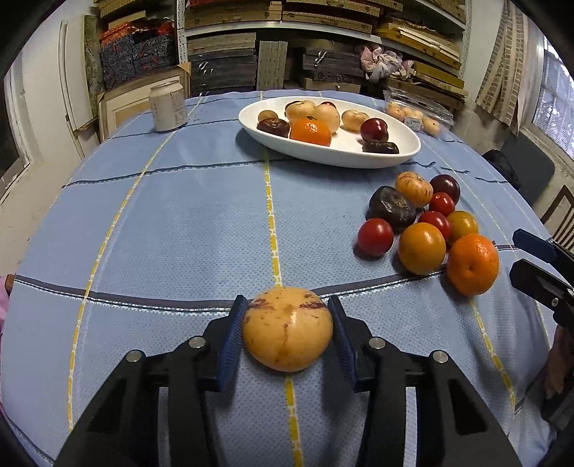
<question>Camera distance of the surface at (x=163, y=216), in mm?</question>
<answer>176</answer>
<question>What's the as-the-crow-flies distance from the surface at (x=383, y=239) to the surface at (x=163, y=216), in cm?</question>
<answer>18.3</answer>
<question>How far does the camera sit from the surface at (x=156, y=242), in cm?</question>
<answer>15.7</answer>
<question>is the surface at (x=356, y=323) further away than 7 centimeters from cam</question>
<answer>Yes</answer>
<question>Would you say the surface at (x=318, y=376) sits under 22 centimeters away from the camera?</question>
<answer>Yes</answer>
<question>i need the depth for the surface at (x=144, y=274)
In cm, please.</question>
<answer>13.8</answer>
